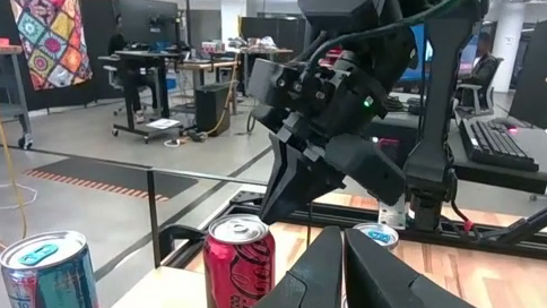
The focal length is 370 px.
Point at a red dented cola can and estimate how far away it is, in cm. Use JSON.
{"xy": [240, 247], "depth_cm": 32.4}
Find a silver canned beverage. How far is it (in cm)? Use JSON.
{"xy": [49, 277], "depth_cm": 25.1}
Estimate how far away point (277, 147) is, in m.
0.340
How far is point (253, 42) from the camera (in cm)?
522.1
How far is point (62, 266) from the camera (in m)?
0.257
